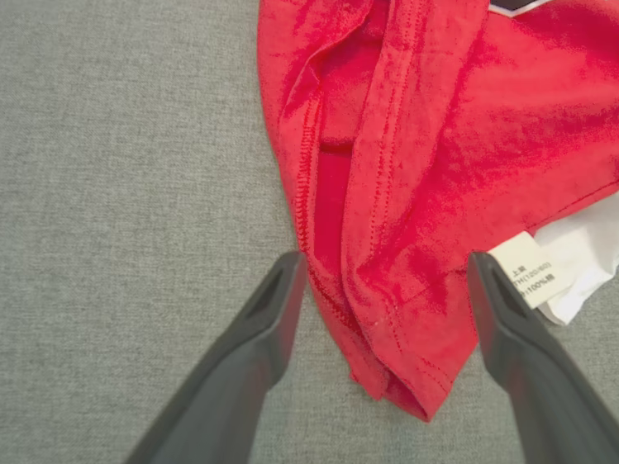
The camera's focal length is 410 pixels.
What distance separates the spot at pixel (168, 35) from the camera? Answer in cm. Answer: 22.6 cm.
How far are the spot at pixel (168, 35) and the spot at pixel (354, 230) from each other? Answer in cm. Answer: 15.3 cm.
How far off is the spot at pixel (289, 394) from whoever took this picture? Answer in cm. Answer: 16.3 cm.
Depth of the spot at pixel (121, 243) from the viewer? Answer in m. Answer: 0.179 m.
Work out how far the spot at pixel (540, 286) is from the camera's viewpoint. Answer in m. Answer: 0.135 m.
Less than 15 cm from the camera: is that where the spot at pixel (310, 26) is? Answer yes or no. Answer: No.
